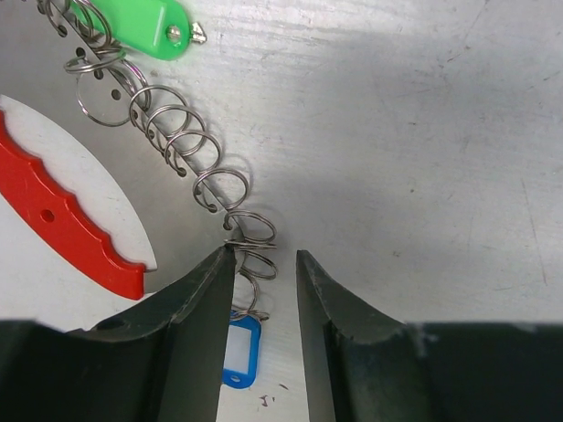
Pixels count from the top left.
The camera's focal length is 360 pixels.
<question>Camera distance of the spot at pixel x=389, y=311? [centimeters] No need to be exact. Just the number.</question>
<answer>17</answer>
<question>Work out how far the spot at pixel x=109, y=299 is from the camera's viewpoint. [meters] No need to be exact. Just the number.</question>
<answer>0.19</answer>
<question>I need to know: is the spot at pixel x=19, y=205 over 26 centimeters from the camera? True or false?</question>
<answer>False</answer>
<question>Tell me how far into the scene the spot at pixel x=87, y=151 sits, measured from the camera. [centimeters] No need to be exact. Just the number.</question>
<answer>16</answer>
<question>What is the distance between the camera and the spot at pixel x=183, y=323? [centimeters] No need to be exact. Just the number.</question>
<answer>7</answer>
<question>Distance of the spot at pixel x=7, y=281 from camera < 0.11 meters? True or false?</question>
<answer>False</answer>
